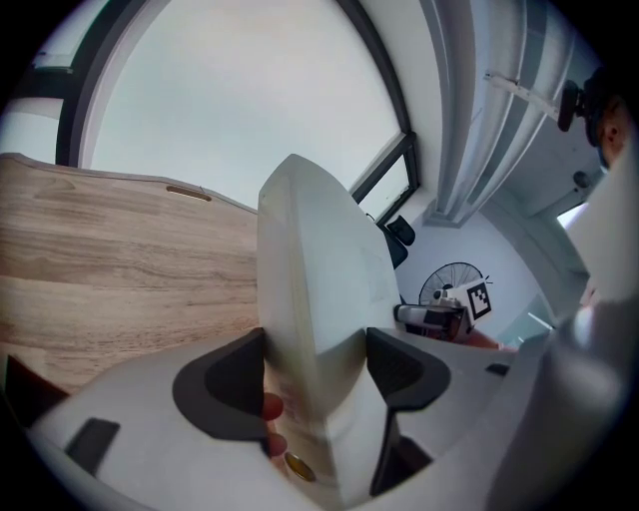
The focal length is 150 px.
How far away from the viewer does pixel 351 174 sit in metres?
1.103

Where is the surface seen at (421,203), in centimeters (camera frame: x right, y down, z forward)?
(134.4, -66.4, 168.4)

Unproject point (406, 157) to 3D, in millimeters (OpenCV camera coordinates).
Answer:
(832, -913, 1158)

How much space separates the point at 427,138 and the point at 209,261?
60.59 inches

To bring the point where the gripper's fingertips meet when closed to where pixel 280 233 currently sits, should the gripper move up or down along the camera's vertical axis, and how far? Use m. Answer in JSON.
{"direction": "up", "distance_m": 0.066}

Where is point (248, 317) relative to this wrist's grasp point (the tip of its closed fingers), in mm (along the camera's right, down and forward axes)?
(-112, 42, 94)

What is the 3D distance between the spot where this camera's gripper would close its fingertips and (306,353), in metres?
0.048

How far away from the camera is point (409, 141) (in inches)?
38.39

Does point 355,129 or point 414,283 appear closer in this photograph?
point 355,129

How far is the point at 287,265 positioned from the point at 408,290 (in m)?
3.017

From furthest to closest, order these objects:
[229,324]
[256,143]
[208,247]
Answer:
1. [256,143]
2. [208,247]
3. [229,324]

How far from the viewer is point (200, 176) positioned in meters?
0.560

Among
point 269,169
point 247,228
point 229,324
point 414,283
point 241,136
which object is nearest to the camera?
point 229,324

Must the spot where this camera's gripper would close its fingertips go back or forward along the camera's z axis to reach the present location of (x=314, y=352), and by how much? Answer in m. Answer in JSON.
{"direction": "back", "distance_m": 0.045}

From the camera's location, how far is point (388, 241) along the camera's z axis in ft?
4.376

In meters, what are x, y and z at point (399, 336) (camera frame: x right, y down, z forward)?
(0.042, 0.043, 0.067)

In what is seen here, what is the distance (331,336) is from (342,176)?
1.203 metres

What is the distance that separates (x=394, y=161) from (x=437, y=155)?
381mm

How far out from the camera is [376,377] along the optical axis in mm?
70

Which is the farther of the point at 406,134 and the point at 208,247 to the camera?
the point at 406,134

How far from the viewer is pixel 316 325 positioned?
2.73 inches

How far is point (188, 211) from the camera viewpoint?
267mm

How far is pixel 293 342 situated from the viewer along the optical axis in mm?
68

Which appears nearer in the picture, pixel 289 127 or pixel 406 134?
pixel 289 127

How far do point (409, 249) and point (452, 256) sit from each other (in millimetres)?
789

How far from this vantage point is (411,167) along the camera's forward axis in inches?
50.79

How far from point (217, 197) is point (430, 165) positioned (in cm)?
172.2
